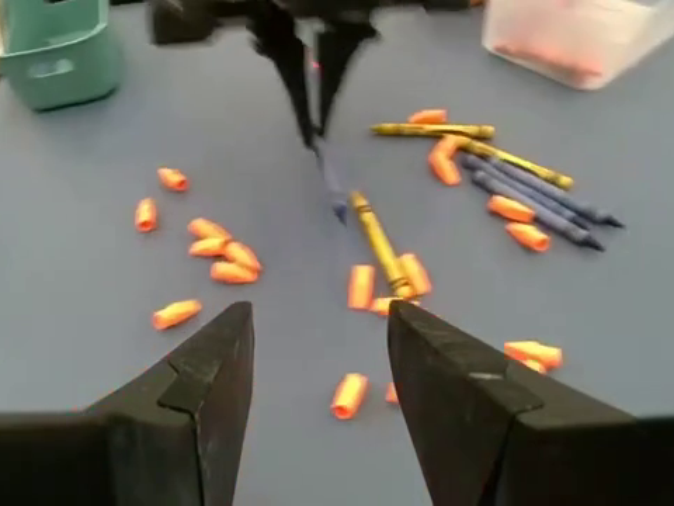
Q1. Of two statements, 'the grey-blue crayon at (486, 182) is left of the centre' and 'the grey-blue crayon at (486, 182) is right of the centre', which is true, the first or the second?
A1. The second.

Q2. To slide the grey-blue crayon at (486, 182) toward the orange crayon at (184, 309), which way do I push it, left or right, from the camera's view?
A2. Left.

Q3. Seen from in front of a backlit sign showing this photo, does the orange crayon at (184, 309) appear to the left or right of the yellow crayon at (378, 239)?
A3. Left.

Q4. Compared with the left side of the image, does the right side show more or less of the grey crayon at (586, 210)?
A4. More.

